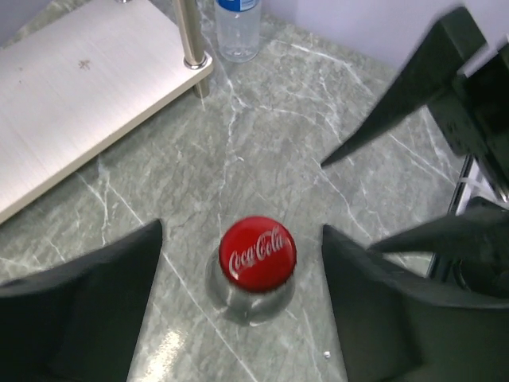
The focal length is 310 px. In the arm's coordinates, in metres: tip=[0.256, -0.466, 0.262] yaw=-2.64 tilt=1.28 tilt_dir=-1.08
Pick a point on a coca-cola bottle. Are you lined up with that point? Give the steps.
Coca-cola bottle: at (250, 286)
Where the gripper would land if it went straight down: (240, 286)
Error right in the image ≈ 0.004 m
Error up in the image ≈ -0.031 m
Image right, in the arm's axes = (cos(yaw), sin(yaw)) = (cos(-2.64), sin(-2.64)) = (-0.877, -0.481)
Image up, in the arm's axes = (-sin(yaw), cos(yaw)) = (0.481, -0.877)
Move = error right × image right + error up × image up = 0.004 × (-0.877, -0.481) + (-0.031) × (0.481, -0.877) = (-0.018, 0.025) m
Target = tip + move = (0.256, -0.466) + (-0.018, 0.025) = (0.238, -0.441) m
Distance to move = √((-0.018)² + 0.025²) = 0.031 m
Lined up (within 0.02 m)? 0.031 ≥ 0.02, so no
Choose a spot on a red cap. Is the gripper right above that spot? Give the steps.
Red cap: at (257, 247)
Where the gripper would land if it went straight down: (240, 286)
Error right in the image ≈ 0.006 m
Error up in the image ≈ -0.018 m, ignoring height (the point only appears above the landing spot because of the viewpoint)
Image right, in the arm's axes = (cos(yaw), sin(yaw)) = (cos(-2.64), sin(-2.64)) = (-0.877, -0.481)
Image up, in the arm's axes = (-sin(yaw), cos(yaw)) = (0.481, -0.877)
Move = error right × image right + error up × image up = 0.006 × (-0.877, -0.481) + (-0.018) × (0.481, -0.877) = (-0.014, 0.013) m
Target = tip + move = (0.256, -0.466) + (-0.014, 0.013) = (0.242, -0.453) m
Distance to move = √((-0.014)² + 0.013²) = 0.019 m
Lined up (within 0.02 m)? 0.019 < 0.02, so yes
